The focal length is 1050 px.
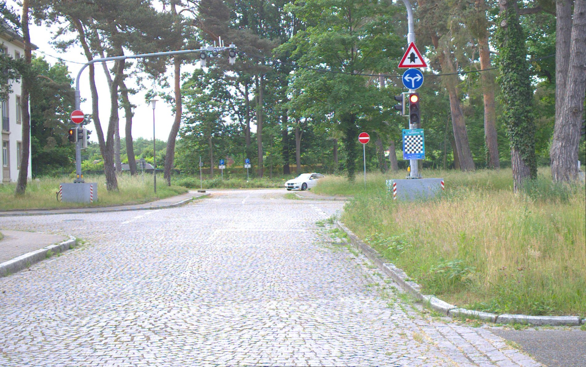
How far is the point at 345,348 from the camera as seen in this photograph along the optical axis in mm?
8808

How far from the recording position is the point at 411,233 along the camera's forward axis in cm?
1762

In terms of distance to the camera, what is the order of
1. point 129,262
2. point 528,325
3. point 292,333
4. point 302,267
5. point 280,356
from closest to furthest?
point 280,356 < point 292,333 < point 528,325 < point 302,267 < point 129,262

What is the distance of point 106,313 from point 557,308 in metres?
4.75

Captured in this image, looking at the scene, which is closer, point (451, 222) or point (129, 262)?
point (451, 222)

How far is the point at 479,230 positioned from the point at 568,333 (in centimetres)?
411

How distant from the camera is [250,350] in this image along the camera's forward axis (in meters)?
8.79

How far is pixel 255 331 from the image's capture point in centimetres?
969

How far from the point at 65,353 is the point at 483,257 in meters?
5.93

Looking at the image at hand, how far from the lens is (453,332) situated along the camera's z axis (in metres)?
10.1

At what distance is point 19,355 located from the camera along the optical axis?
28.8 feet

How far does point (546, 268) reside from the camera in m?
11.3

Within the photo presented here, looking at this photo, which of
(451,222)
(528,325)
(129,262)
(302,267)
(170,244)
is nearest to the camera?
(528,325)

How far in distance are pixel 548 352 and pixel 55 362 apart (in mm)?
4064

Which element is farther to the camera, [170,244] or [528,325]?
[170,244]

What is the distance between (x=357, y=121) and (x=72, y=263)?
4235 cm

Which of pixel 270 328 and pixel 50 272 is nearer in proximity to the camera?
pixel 270 328

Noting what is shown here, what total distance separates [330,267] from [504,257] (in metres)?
4.02

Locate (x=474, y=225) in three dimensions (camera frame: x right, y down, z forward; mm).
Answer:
(2333, 575, 13288)

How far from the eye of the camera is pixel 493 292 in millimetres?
11836

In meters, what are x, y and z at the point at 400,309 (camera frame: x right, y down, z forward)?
(1.22, 1.42, 11.59)

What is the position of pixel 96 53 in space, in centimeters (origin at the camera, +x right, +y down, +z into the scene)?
(-865, -557, 4661)

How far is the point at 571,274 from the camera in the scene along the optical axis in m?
11.3
